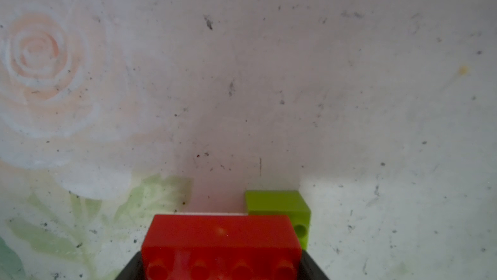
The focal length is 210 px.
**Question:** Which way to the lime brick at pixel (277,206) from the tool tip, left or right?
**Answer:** right

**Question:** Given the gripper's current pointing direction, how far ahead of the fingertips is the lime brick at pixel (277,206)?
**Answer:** about 2.3 cm

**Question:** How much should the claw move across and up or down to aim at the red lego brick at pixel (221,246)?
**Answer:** left: 0.1 cm; up: 1.6 cm

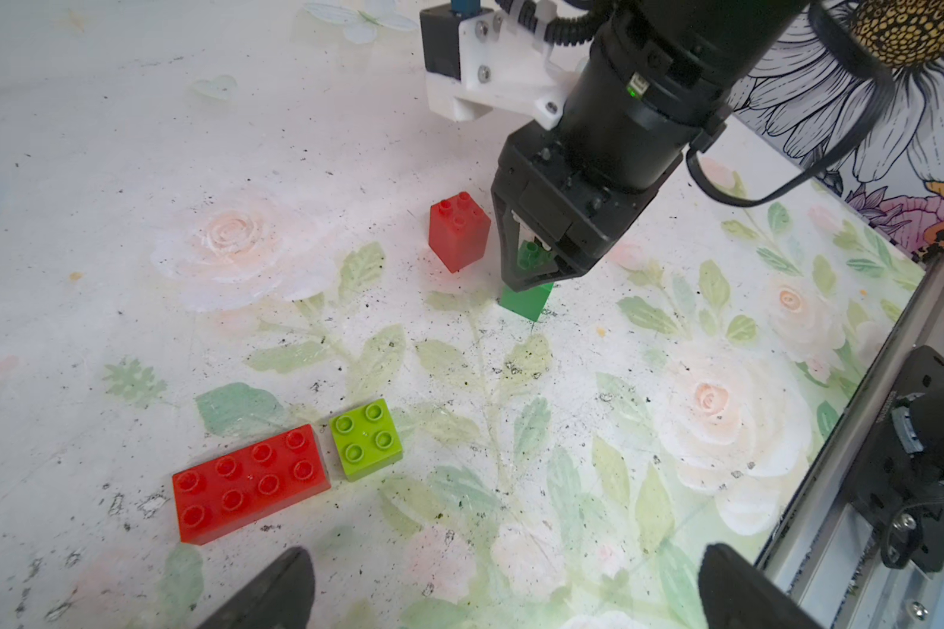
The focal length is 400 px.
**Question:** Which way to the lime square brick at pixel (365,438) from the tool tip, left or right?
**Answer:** left

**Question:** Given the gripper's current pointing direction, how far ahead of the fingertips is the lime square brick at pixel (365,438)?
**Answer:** about 10.9 cm

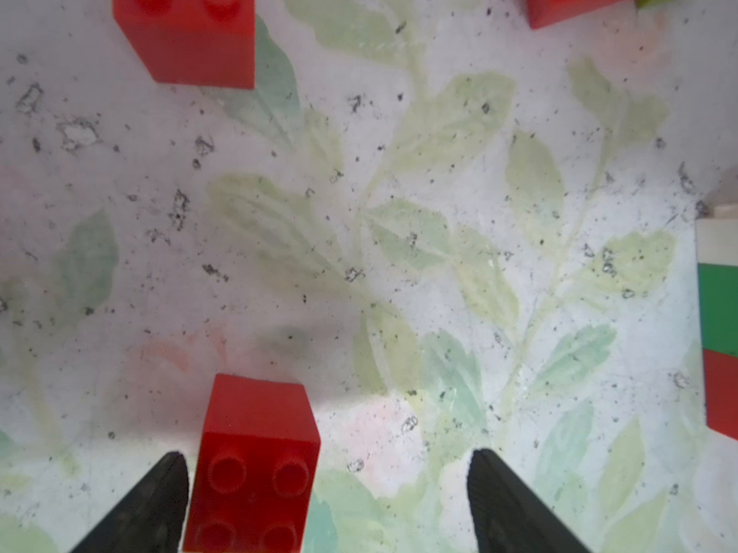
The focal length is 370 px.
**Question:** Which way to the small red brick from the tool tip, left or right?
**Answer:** left

